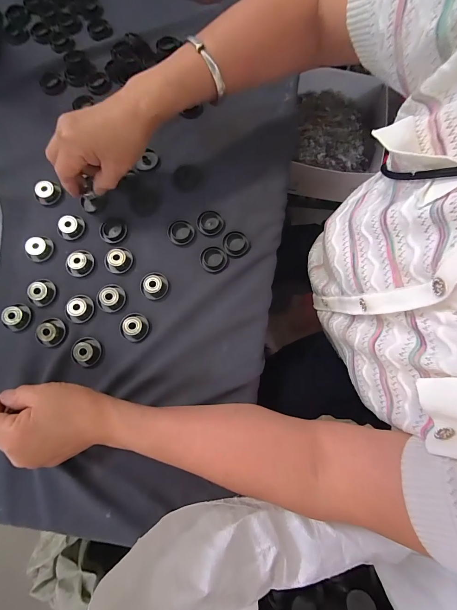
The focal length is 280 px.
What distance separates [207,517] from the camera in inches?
10.39

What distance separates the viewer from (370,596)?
32.3 centimetres

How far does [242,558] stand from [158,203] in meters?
0.396

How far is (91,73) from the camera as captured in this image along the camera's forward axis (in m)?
0.425

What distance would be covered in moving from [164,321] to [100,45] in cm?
42.2

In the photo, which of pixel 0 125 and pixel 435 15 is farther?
pixel 0 125

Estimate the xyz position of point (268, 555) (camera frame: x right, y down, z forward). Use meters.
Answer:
(0.036, 0.228, 0.246)

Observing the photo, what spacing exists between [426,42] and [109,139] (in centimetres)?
26.7

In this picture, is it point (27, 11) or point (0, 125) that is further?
point (27, 11)

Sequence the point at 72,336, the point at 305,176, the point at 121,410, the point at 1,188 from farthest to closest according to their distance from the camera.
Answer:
the point at 305,176
the point at 1,188
the point at 72,336
the point at 121,410

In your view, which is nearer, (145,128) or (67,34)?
(145,128)

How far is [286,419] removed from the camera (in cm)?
28.5

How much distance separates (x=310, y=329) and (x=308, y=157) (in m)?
0.469

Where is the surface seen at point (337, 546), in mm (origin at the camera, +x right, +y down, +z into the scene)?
(101, 225, 251)

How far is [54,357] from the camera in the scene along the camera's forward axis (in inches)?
12.91

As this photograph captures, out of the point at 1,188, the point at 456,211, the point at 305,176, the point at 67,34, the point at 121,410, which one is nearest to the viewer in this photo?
the point at 456,211

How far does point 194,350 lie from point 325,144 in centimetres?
70.8

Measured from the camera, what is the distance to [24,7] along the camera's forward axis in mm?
458

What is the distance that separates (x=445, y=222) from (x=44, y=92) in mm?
526

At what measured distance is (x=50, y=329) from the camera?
0.326 metres

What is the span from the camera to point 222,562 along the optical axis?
236 millimetres

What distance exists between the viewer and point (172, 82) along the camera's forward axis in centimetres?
28.2

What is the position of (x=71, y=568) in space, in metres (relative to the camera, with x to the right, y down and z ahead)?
(-0.349, 0.588, 0.607)
